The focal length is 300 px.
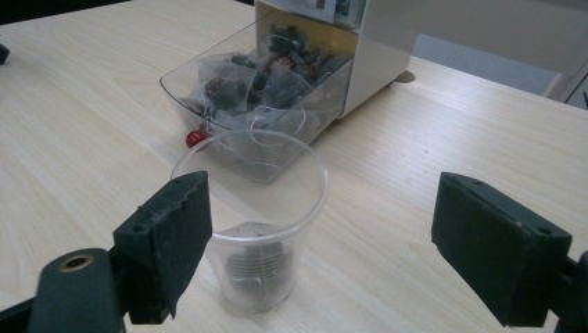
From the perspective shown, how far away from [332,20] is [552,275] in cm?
23.8

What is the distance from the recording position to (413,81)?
1.361 ft

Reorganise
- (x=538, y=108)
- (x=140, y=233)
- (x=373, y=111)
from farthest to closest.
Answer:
1. (x=538, y=108)
2. (x=373, y=111)
3. (x=140, y=233)

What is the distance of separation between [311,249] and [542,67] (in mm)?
1521

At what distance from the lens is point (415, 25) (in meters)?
0.340

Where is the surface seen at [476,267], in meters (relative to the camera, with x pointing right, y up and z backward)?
(0.047, -0.026, -0.076)

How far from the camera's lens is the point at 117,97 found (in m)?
0.345

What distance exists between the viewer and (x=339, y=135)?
0.316 m

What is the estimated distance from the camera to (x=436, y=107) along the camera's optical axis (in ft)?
1.205

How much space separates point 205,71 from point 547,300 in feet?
0.822

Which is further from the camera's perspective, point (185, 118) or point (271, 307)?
point (185, 118)

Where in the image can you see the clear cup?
[260,235]

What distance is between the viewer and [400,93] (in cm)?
38.9

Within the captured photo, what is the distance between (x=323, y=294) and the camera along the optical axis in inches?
7.60

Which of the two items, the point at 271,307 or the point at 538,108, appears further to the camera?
the point at 538,108

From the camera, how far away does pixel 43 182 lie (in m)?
0.247

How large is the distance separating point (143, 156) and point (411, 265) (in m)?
0.243

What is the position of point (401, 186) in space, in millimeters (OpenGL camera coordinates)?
(96, -18, -267)
